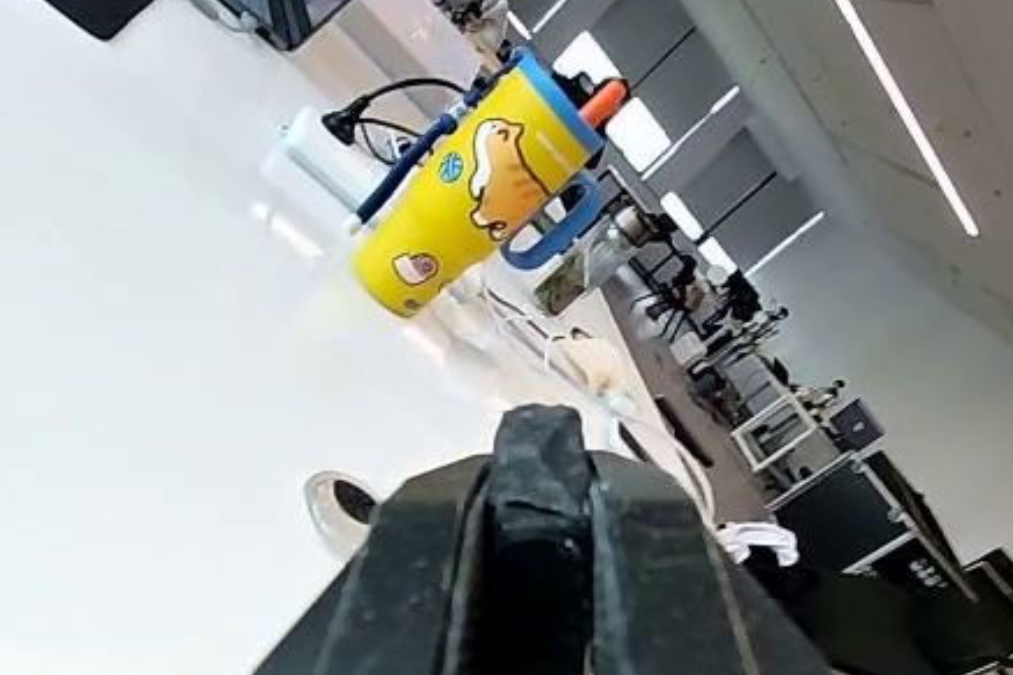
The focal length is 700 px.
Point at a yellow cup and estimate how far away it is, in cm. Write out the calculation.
Location: (525, 142)
Edge pixels: (379, 301), (564, 96)
Span in the image = √((564 - 379)² + (301 - 96)²) = 276 px
Physical span ≈ 20.2 cm
Distance = focal length × physical span / span in the image = 700 × 20.2 / 276 = 51.2 cm
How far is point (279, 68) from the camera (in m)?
0.74
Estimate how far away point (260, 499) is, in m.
0.30
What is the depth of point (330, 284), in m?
0.50
